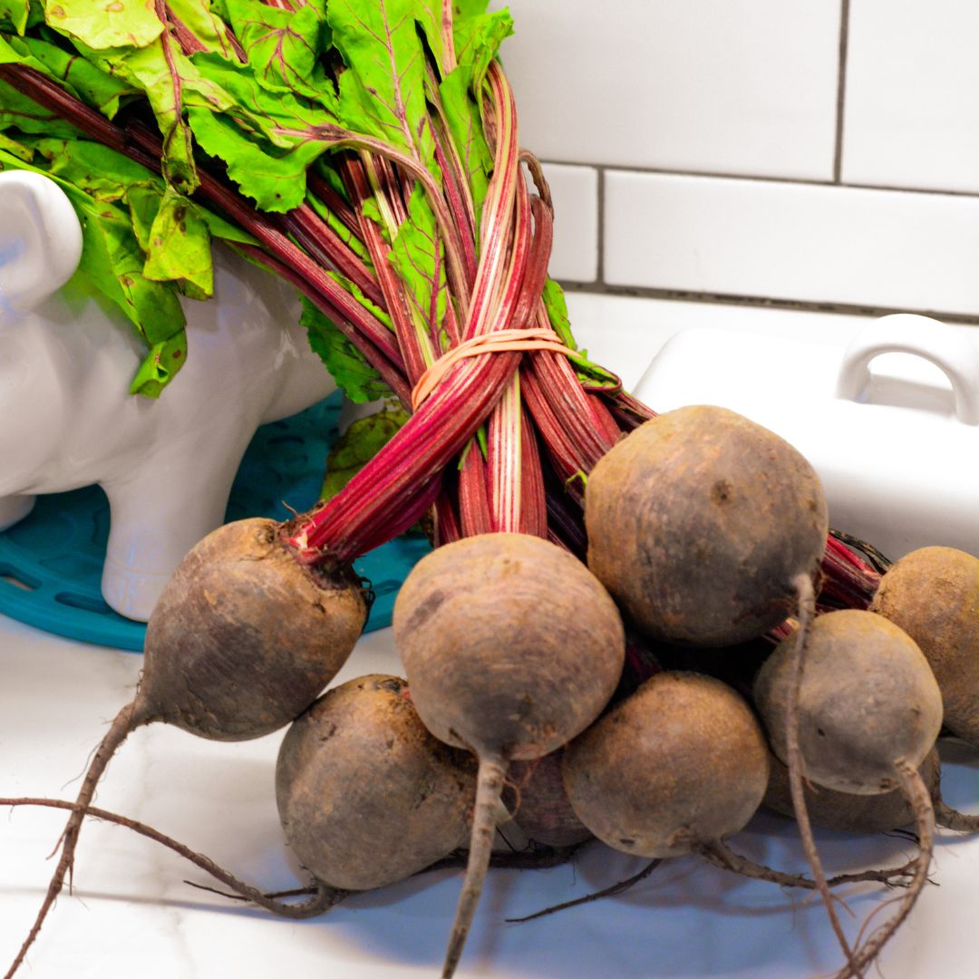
**Question:** What would you say the width of the beet located at 704,527 is?
[1] 12 cm
[2] 8 cm
**Answer:** 2

**Question:** What depth does the camera see the beet located at 704,527 at?
[1] 13 cm
[2] 6 cm
[3] 29 cm
[4] 63 cm
**Answer:** 4

**Question:** Tell me how far into the scene the rubber band around stem sits, measured from the camera.
[1] 71 cm
[2] 132 cm
**Answer:** 1

